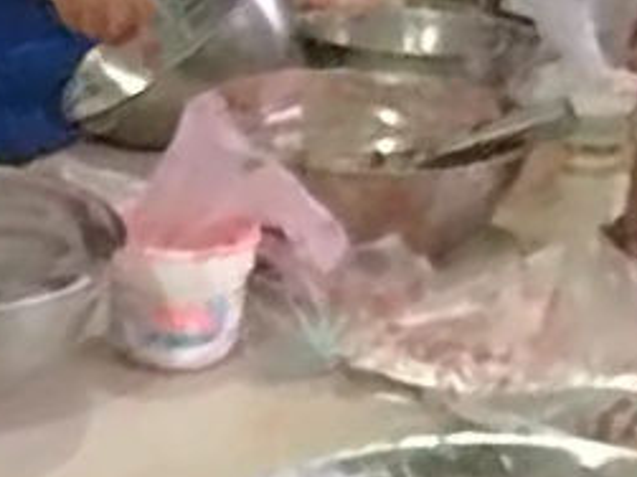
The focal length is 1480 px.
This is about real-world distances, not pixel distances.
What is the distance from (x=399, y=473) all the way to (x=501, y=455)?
38 mm

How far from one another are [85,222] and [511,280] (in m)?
0.250

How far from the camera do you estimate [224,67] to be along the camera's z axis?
1.185 m

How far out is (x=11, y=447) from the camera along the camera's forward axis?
0.734 m

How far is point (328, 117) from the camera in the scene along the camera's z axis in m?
1.129

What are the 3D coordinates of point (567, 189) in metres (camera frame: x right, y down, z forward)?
(0.198, -0.040, 1.200)

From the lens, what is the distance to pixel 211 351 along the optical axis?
841 millimetres

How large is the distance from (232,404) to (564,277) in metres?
0.213

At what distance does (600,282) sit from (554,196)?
30.9cm

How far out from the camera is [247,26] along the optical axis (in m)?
1.165

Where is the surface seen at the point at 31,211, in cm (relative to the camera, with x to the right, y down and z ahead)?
(-16.8, -1.6, 85.7)

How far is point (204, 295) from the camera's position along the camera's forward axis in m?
0.830

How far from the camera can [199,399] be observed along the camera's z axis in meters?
0.820

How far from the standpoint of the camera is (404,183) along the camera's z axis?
0.937 m

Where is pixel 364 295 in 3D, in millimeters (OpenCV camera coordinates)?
(27, 35, 901)

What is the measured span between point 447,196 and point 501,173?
0.050 metres

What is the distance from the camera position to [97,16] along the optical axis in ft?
3.902
